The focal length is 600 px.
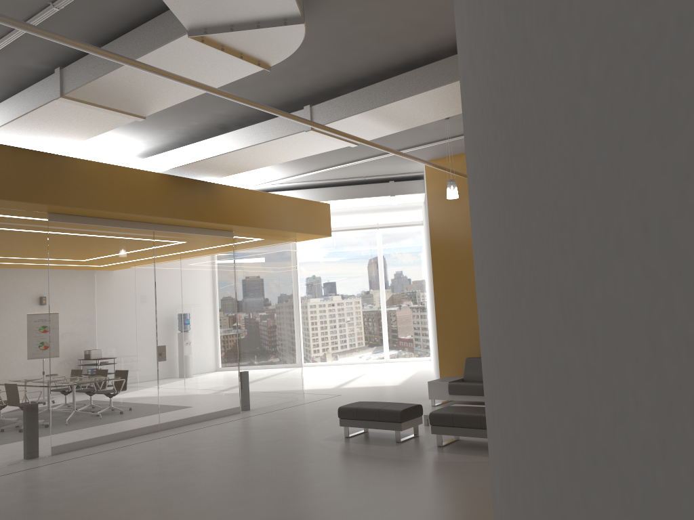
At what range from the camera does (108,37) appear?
5.93 meters

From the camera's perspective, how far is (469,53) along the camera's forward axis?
2938 mm

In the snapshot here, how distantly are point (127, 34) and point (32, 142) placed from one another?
3025 millimetres

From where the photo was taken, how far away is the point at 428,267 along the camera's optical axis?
14111mm

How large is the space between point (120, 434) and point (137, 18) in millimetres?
5970

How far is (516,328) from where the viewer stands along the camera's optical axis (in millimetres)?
2101

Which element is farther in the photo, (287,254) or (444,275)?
(287,254)

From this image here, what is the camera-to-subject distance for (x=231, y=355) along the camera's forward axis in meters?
10.7

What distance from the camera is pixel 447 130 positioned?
907 cm

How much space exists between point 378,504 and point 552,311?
164 inches

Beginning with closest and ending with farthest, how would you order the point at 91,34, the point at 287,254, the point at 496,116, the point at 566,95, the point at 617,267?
1. the point at 617,267
2. the point at 566,95
3. the point at 496,116
4. the point at 91,34
5. the point at 287,254

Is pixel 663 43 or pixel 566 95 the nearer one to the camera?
pixel 663 43

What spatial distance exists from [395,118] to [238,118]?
2.39 m

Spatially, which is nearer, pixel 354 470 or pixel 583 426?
pixel 583 426

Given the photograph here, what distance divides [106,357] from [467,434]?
5287 mm

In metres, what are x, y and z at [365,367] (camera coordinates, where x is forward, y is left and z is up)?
(18.09, -0.56, -3.25)

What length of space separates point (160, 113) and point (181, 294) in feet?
10.4

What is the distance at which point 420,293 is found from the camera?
19.4 metres

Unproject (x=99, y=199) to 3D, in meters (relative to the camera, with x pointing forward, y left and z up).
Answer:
(8.41, 3.46, 0.85)

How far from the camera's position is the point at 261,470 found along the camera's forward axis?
6558 mm

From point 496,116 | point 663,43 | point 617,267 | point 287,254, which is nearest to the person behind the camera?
point 663,43

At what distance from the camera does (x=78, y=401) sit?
8388mm

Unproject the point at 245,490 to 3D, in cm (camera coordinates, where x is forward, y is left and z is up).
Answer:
(584, 98, -224)
